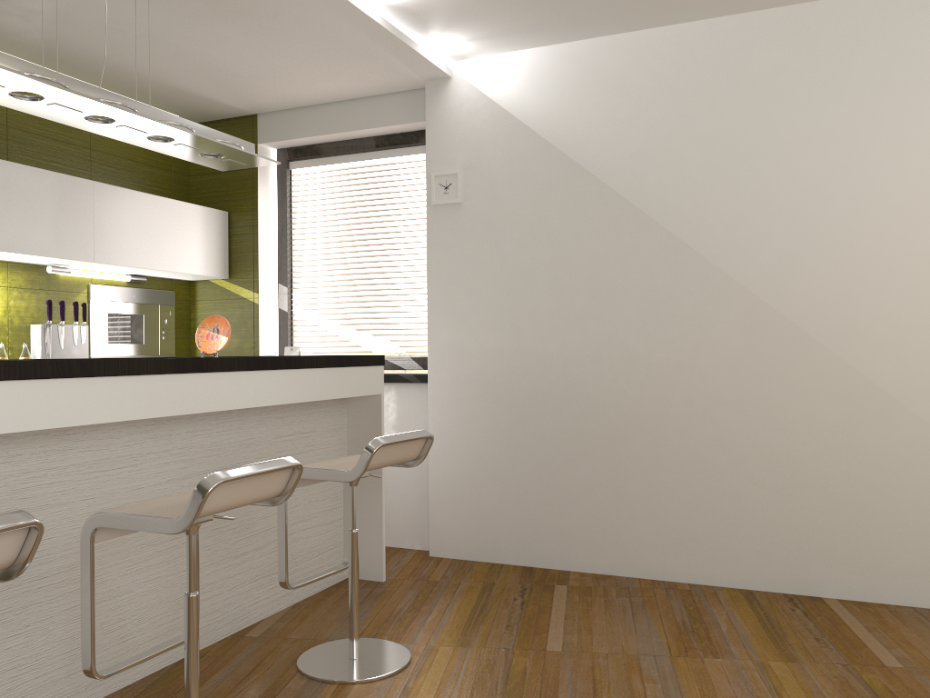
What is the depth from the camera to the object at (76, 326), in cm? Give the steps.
Opposite edges: (74, 301), (77, 345)
Physical size across the line of sight ~ 24.0 cm
Apparent size = sqrt((77 - 74)**2 + (345 - 301)**2) = 44 px
Focal length ~ 810 px
Distance from the camera = focal length * physical size / apparent size = 810 * 24.0 / 44 = 441.8 cm
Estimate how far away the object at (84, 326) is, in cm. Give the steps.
Opposite edges: (84, 302), (83, 344)
Physical size across the line of sight ~ 22.8 cm
Apparent size = sqrt((84 - 83)**2 + (344 - 302)**2) = 42 px
Distance from the camera = focal length * physical size / apparent size = 810 * 22.8 / 42 = 439.7 cm
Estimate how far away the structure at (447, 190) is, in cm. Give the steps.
Opposite edges: (447, 172), (447, 204)
Physical size across the line of sight ~ 17.4 cm
Apparent size = 204 - 172 = 32 px
Distance from the camera = focal length * physical size / apparent size = 810 * 17.4 / 32 = 440.4 cm
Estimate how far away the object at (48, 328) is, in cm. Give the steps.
Opposite edges: (48, 299), (47, 358)
Physical size across the line of sight ~ 30.7 cm
Apparent size = sqrt((48 - 47)**2 + (358 - 299)**2) = 59 px
Distance from the camera = focal length * physical size / apparent size = 810 * 30.7 / 59 = 421.5 cm
